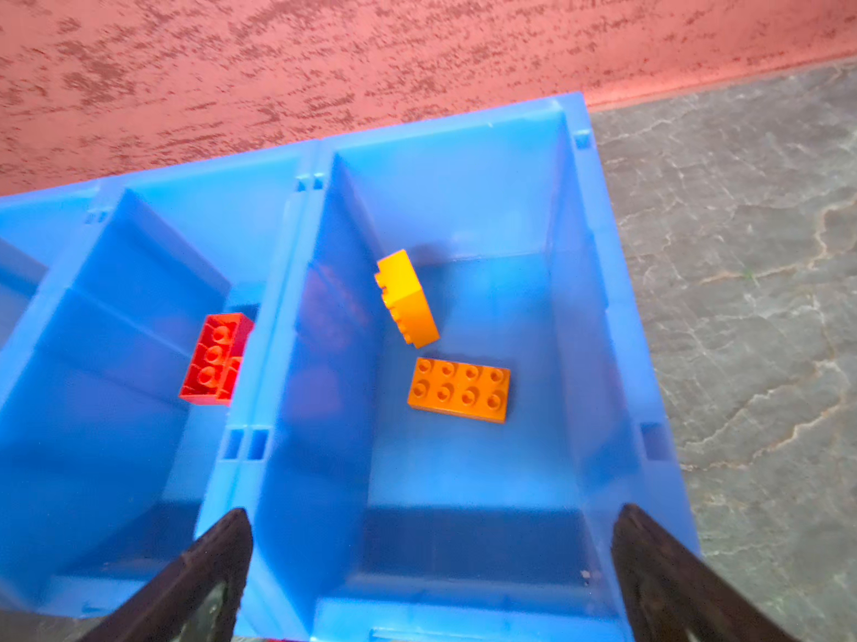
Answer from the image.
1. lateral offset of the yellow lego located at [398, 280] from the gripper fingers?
left 0.014 m
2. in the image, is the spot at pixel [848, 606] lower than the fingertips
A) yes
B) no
A)
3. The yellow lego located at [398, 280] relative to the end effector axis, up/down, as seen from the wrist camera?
up 0.007 m
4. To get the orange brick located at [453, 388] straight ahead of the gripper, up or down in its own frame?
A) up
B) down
B)
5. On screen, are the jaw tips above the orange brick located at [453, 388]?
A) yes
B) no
B)
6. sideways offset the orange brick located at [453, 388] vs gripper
right 0.019 m
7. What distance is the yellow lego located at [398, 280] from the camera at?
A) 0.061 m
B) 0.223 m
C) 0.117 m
B)
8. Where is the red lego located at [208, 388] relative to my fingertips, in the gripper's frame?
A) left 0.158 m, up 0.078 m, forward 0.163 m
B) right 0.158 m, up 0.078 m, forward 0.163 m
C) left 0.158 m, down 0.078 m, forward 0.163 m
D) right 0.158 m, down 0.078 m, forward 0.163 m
C)
